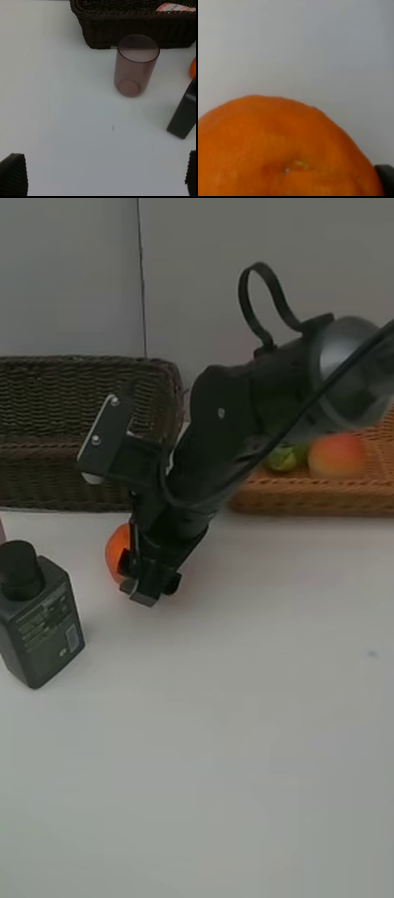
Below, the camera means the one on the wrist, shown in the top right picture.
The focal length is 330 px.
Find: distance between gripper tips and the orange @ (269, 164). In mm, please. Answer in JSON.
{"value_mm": 28}
